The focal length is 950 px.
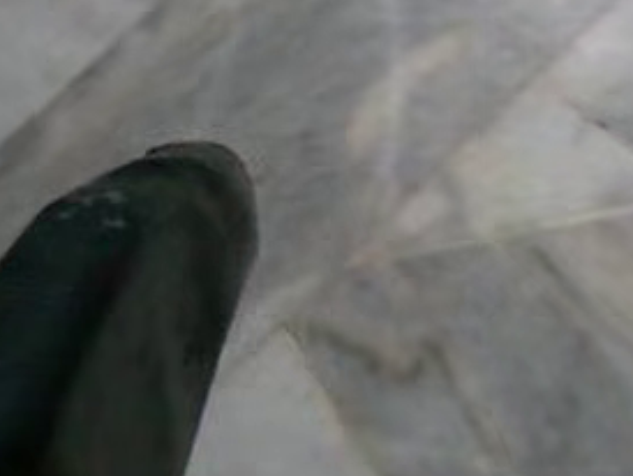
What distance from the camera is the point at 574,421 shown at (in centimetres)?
67.1

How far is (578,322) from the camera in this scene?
0.685m

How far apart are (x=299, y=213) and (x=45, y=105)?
29.2 cm

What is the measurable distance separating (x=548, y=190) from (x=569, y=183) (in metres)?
0.017

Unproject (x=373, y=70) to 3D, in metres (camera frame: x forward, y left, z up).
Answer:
(0.799, -0.048, 0.144)

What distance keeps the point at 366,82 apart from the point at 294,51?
0.254 feet

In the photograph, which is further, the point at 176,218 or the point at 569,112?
the point at 569,112

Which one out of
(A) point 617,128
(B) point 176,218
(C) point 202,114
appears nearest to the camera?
(B) point 176,218

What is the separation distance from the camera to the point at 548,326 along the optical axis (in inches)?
27.26

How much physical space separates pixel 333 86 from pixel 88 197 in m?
0.740

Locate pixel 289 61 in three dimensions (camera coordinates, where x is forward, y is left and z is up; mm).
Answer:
(833, 23, 157)

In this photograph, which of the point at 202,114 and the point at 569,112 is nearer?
the point at 569,112

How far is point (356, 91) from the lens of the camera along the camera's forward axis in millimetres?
800

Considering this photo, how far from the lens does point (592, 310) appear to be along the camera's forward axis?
682 millimetres

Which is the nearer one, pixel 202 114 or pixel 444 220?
pixel 444 220

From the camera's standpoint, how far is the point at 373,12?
813mm

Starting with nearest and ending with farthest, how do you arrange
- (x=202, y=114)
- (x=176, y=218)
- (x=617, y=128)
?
(x=176, y=218) < (x=617, y=128) < (x=202, y=114)

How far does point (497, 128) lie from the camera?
744 millimetres

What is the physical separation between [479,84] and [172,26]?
306 millimetres

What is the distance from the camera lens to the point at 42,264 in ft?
0.241

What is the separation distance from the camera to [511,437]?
0.686 meters

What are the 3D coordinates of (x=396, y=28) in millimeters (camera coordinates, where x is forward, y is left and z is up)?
(801, -68, 182)

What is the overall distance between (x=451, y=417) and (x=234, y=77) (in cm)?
35.7
